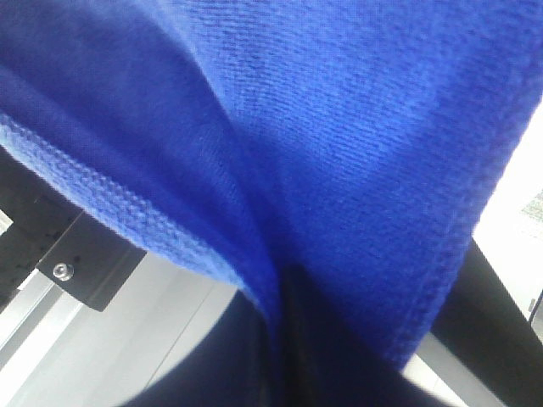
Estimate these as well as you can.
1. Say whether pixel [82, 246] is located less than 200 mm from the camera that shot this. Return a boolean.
false
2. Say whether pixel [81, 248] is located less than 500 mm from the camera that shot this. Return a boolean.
true
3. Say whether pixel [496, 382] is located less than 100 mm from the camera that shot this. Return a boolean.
false
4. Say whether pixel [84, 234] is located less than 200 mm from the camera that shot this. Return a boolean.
false
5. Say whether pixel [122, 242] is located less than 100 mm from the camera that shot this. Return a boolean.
false
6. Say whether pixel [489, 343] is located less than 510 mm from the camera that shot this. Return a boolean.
true
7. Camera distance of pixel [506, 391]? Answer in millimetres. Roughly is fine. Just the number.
206
